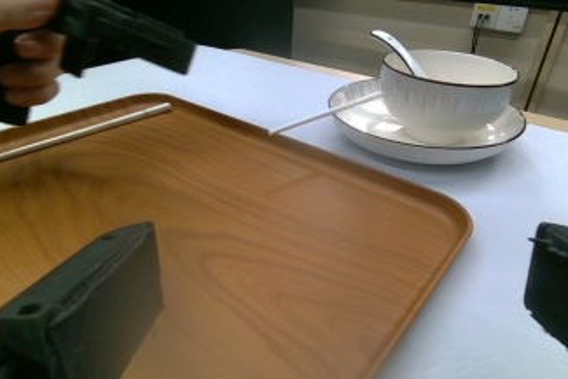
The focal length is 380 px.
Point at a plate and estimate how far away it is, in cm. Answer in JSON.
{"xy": [472, 151], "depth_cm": 29.9}
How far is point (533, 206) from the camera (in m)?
0.28
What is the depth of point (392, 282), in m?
0.21
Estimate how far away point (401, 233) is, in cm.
24.8
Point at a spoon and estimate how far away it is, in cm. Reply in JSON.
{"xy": [385, 39], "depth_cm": 36.2}
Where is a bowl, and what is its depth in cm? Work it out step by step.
Location: (441, 103)
Endpoints: (381, 89), (506, 106)
Apparent size = sqrt((506 - 381)^2 + (106 - 89)^2) = 126 px
True size ≈ 10.2 cm
Distance = focal length * true size / apparent size = 380 * 10.2 / 126 = 30.8 cm
